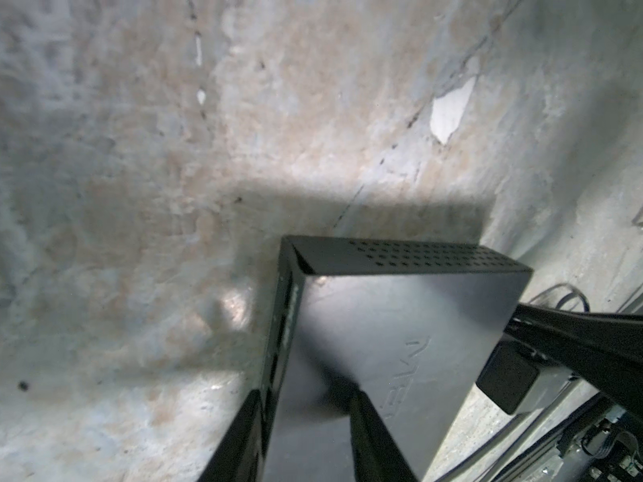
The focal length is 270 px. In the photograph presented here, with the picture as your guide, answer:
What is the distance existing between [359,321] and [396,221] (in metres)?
0.04

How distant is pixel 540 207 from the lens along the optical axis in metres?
0.14

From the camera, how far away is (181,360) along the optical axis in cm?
8.6

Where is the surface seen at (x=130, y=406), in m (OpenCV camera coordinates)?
(-0.063, 0.051, 0.084)

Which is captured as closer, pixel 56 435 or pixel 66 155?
pixel 66 155

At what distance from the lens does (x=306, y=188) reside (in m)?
0.08

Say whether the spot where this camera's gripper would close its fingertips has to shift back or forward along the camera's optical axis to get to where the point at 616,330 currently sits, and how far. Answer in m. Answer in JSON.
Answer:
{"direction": "forward", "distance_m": 0.023}

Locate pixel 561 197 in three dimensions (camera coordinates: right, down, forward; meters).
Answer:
(0.123, -0.021, 0.149)

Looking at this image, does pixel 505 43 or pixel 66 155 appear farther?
pixel 505 43

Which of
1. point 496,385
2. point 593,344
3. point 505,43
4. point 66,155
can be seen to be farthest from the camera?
point 496,385

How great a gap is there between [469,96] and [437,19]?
0.03 metres

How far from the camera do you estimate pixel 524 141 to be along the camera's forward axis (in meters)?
0.12

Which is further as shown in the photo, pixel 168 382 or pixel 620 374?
pixel 620 374

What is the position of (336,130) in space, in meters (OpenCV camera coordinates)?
(0.004, -0.030, 0.081)

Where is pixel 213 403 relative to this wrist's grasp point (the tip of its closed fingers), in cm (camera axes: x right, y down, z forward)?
(-3.4, 0.5, 0.6)

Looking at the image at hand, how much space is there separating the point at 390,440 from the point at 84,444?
97 millimetres

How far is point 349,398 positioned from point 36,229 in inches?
3.80

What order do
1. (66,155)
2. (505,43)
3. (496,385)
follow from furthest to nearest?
1. (496,385)
2. (505,43)
3. (66,155)

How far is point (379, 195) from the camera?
0.317 feet

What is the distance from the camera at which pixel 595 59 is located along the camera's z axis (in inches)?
4.70

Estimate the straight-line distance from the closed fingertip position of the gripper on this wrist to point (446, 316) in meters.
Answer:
0.06

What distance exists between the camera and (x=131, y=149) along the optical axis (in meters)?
0.06

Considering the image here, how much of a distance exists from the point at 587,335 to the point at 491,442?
207 millimetres

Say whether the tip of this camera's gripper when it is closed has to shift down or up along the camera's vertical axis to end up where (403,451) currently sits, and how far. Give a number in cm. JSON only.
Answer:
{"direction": "down", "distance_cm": 3.7}

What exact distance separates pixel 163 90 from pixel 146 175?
0.061ft

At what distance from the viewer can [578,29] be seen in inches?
4.27

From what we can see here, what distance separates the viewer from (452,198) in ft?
0.37
